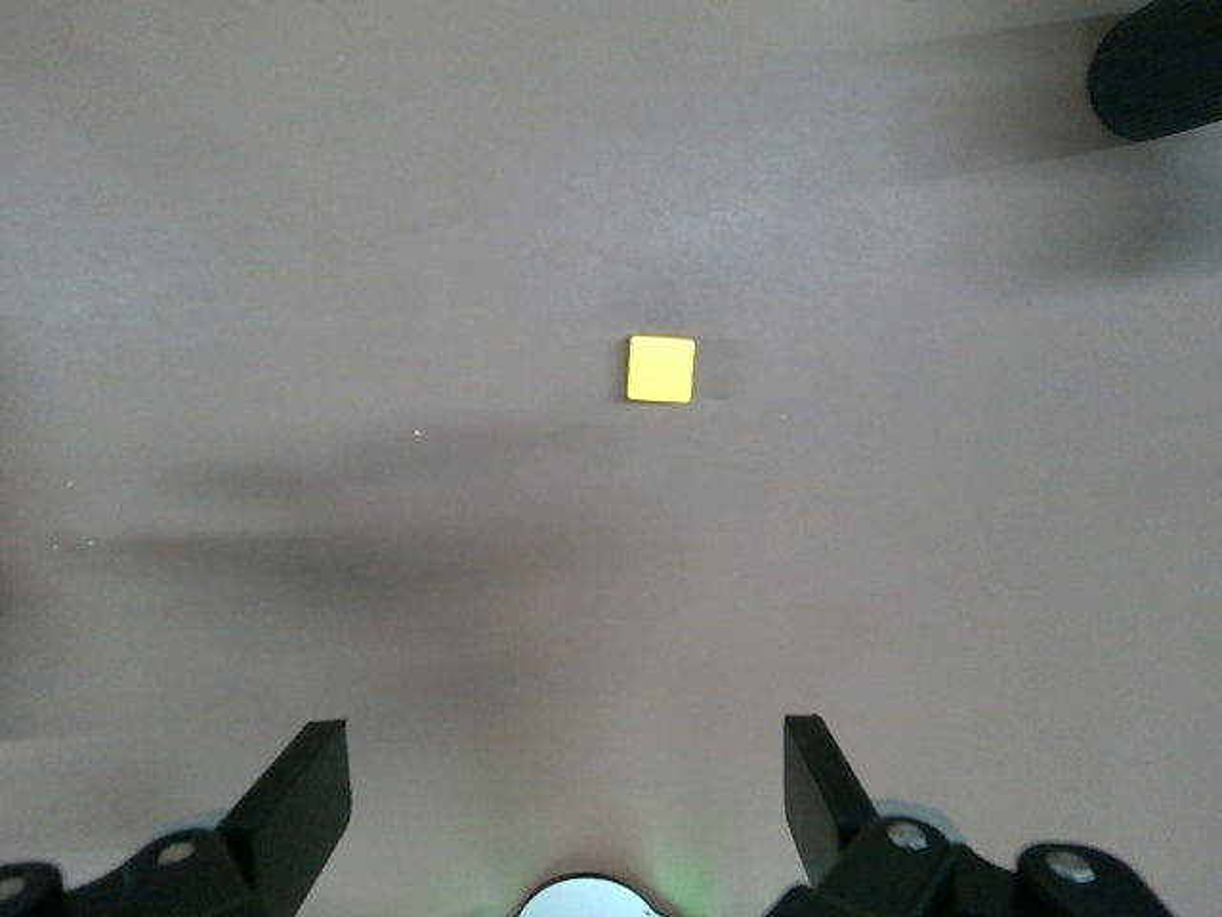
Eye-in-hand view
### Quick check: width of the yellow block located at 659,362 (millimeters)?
49

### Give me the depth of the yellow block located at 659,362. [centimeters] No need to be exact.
57

